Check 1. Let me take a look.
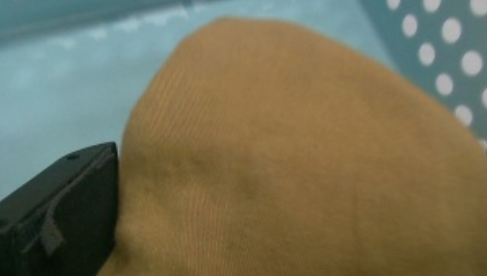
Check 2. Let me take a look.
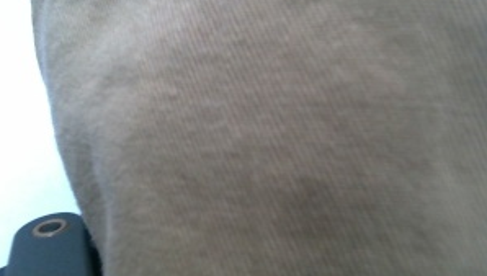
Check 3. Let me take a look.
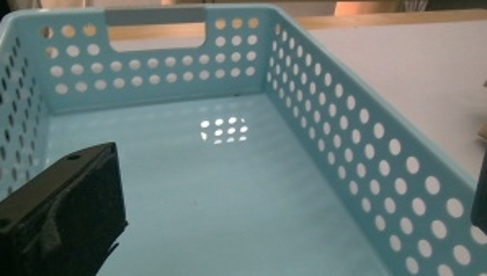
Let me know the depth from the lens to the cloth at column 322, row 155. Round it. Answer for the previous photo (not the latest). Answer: 5cm
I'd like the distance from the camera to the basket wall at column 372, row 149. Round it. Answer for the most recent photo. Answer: 21cm
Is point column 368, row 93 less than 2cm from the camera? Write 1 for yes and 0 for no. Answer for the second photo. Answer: 0
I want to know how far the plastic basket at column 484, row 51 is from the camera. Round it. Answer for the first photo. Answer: 12cm
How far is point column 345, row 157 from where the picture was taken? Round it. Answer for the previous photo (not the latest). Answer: 5cm
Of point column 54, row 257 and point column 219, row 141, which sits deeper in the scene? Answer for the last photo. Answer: point column 219, row 141
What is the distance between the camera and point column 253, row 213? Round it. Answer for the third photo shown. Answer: 24cm
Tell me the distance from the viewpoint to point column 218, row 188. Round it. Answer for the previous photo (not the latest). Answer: 5cm
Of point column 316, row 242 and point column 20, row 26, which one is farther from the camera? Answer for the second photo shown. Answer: point column 20, row 26
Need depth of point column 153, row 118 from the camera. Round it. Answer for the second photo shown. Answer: 6cm
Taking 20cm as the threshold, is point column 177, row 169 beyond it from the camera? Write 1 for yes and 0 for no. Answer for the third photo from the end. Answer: 0
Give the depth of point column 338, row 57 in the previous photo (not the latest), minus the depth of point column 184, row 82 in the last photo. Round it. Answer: -28cm
